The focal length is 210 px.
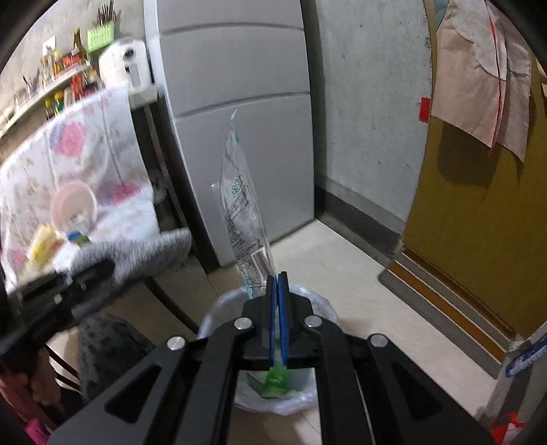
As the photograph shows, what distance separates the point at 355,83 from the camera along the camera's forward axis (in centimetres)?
56.7

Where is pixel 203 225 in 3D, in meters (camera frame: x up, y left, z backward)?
(0.018, 0.242, -0.711)

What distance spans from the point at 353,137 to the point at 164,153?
0.699 m

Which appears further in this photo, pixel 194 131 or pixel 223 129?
pixel 223 129

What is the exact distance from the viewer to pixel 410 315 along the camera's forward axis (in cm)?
58.6

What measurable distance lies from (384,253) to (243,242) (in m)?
0.840

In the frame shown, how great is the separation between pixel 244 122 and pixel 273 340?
2.098 feet

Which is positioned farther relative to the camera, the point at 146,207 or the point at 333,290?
the point at 333,290

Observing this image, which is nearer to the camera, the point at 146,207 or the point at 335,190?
the point at 146,207

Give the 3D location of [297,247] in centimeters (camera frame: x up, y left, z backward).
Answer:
(-7.3, -10.8, -91.0)

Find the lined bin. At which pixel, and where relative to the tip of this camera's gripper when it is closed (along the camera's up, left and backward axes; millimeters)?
(308,404), offset (-245, -56, -124)

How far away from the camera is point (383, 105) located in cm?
53.3

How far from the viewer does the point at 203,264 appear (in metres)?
0.880

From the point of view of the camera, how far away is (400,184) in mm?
631

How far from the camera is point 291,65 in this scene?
0.550 m

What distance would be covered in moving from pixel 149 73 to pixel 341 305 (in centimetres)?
119.4

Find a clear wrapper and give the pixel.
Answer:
[244,219]

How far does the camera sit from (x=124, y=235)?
30.7 cm

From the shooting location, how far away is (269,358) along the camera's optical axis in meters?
0.063
